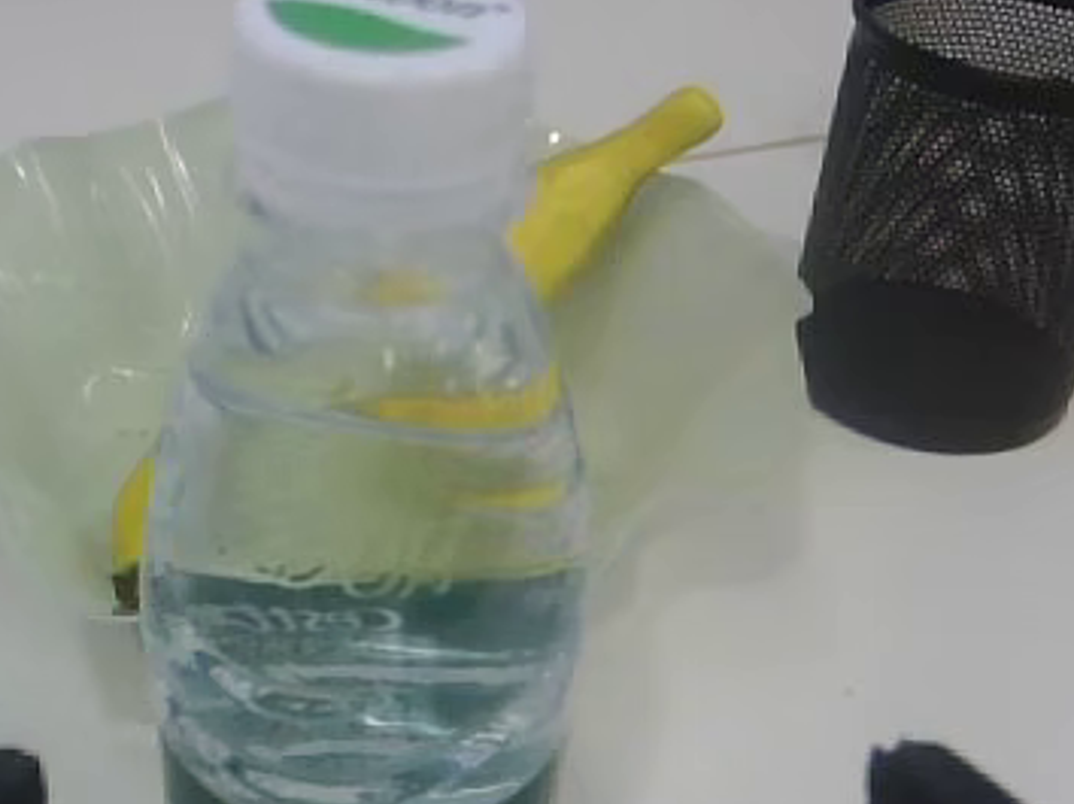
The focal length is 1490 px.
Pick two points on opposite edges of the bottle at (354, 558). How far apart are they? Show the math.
Real size ~ 5.4 cm
Edges: (150, 543), (579, 576)
Size in pixels = sqrt((579 - 150)**2 + (576 - 543)**2) = 430 px
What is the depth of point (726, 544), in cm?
36.4
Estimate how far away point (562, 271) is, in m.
0.384
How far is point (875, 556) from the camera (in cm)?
36.3
